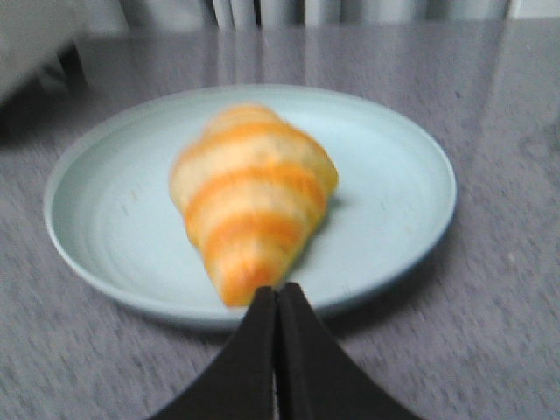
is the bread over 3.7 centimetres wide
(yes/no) Yes
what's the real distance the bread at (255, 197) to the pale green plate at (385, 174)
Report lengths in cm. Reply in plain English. The estimated distance from the pale green plate to the bread is 10.1 centimetres.
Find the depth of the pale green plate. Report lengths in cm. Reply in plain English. The camera sees the pale green plate at a depth of 25.2 centimetres.
